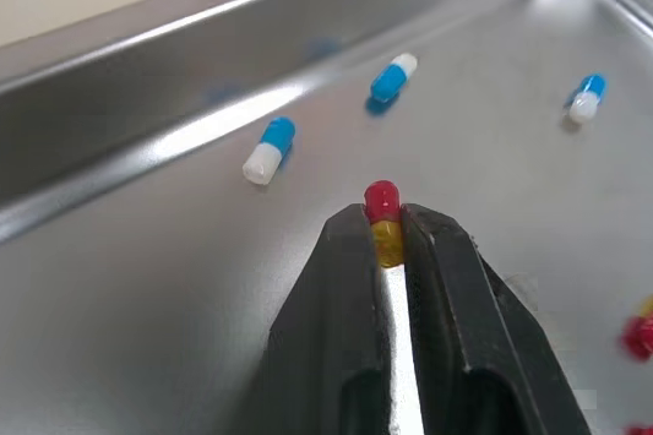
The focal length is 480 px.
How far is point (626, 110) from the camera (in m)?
0.166
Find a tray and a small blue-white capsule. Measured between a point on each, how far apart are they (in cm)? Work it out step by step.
Tray: pixel (152, 305), depth ≈ 10.7 cm
Small blue-white capsule: pixel (261, 167), depth ≈ 12.4 cm
Gap in the image plane ≈ 3.8 cm
Depth gap = 12.4 − 10.7 = 1.7 cm
Straight-line distance = √(gap in the image plane² + depth gap²) = √(3.8² + 1.7²) = 4.2 cm
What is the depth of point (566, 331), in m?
0.120
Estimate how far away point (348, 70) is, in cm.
14.9
